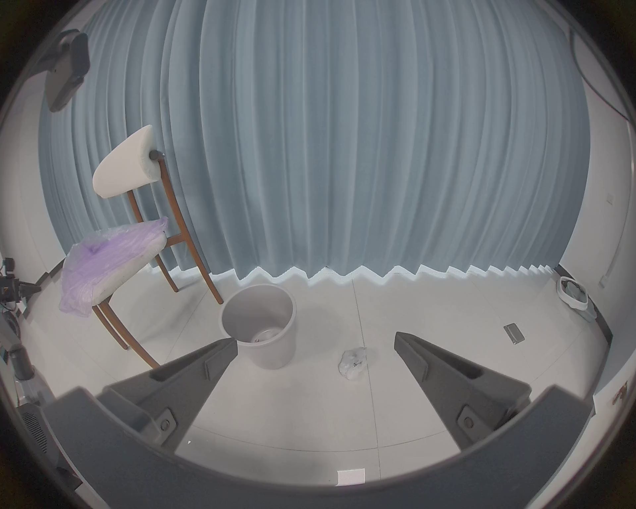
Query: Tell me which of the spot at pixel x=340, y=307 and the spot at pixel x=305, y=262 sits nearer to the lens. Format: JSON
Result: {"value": "spot at pixel x=340, y=307"}
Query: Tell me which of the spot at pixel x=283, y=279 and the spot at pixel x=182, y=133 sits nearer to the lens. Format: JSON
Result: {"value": "spot at pixel x=182, y=133"}
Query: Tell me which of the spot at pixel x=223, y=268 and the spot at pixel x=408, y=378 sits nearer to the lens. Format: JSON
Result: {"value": "spot at pixel x=408, y=378"}
